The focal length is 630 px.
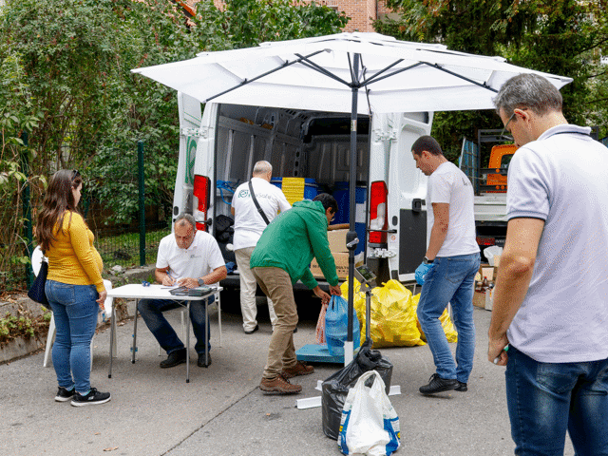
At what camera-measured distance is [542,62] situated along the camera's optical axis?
48.1 feet

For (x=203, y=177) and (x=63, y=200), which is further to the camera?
(x=203, y=177)

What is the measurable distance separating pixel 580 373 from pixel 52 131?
22.8 feet

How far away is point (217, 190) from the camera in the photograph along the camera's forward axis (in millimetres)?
7345

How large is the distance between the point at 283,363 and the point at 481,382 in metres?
1.58

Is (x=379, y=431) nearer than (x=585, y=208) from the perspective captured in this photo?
No

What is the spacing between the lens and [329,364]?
550 cm

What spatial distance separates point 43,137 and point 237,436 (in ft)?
16.4

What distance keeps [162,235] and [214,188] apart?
290 centimetres

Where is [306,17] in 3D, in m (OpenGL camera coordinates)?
(0.04, 3.77, -11.29)

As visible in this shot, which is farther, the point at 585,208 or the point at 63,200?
the point at 63,200

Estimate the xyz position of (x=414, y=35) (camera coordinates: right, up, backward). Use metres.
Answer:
(2.56, 4.45, -14.56)

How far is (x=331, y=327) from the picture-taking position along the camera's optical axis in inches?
214

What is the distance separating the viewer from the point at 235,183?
7756 mm

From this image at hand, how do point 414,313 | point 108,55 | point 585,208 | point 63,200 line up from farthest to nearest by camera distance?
point 108,55, point 414,313, point 63,200, point 585,208

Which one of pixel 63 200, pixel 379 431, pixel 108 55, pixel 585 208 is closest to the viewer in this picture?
pixel 585 208

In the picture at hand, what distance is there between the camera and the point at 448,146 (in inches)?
618

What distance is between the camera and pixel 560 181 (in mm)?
1996

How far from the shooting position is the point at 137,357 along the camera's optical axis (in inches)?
227

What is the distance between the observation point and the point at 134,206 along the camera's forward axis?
8763 millimetres

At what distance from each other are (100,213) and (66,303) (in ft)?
12.7

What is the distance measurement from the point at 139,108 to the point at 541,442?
880 centimetres

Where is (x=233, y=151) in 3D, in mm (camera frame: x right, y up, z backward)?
(-861, 930, -7687)
